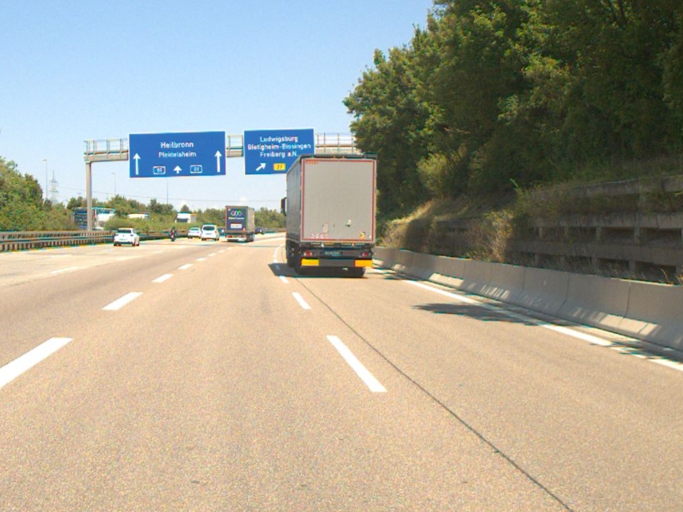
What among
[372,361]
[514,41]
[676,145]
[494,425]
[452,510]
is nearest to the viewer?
[452,510]

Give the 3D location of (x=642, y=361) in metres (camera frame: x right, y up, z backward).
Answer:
(3.69, -1.25, -14.86)

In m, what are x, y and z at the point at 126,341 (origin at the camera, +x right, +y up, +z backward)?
(-3.01, -1.15, -16.11)

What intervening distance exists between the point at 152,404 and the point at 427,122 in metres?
50.4

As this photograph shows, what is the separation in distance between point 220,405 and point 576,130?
74.3 feet

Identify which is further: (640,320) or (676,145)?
(676,145)

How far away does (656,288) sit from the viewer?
723 inches

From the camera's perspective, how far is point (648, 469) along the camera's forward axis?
7.99m

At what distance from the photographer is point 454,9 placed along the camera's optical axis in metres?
36.7

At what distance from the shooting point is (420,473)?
305 inches

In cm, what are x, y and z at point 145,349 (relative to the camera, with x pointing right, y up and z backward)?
(-257, -117, -1512)

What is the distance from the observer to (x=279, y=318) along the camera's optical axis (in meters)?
20.5

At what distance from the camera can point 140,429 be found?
8.96 m

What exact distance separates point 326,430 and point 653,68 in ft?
67.3

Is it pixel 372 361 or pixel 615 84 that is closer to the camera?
pixel 372 361

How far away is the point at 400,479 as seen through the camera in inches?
295

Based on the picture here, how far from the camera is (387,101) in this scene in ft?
209

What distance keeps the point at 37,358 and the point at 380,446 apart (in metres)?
6.38

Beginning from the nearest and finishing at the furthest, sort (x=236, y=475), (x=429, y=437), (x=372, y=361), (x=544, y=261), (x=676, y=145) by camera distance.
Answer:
(x=236, y=475), (x=429, y=437), (x=372, y=361), (x=676, y=145), (x=544, y=261)

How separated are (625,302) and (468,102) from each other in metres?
20.5

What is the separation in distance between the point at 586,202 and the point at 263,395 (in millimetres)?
16412

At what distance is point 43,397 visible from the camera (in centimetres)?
1056
